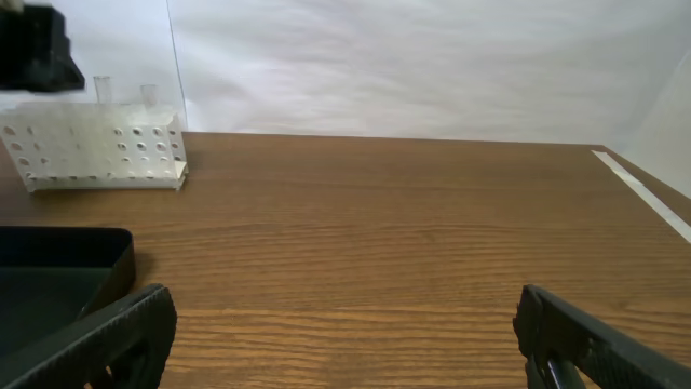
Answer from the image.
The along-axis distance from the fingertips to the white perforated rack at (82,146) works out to 0.284 m.
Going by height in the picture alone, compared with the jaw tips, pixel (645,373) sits lower.
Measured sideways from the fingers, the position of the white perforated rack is 0.324 m left.
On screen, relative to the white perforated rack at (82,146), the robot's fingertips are lower.
